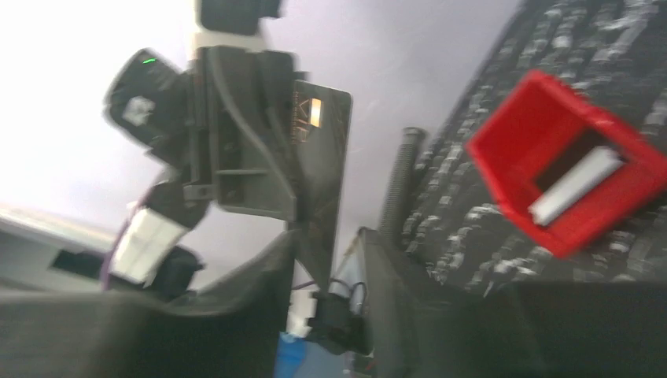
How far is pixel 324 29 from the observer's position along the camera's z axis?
0.667 meters

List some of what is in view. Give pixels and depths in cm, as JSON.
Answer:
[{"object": "white card", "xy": [575, 185], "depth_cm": 30.7}]

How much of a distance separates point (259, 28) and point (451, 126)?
51.3 cm

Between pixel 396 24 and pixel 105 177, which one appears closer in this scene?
pixel 396 24

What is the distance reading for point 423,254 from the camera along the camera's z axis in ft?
1.927

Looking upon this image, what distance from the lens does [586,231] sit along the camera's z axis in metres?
0.306

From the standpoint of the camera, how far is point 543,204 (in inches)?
13.09

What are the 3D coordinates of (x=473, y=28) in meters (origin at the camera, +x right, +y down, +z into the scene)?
(0.279, -0.329, 0.680)

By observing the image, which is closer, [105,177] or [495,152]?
[495,152]

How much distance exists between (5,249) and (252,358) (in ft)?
11.334

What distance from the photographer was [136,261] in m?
0.432

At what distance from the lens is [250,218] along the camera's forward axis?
0.842 meters

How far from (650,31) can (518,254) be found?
275mm

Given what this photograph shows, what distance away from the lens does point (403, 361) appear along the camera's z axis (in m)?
0.071

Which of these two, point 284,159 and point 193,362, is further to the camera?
point 284,159

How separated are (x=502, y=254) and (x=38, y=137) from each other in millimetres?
895

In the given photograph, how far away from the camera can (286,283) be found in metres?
0.117

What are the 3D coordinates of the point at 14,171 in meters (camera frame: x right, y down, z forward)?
(-0.691, -0.046, 0.730)
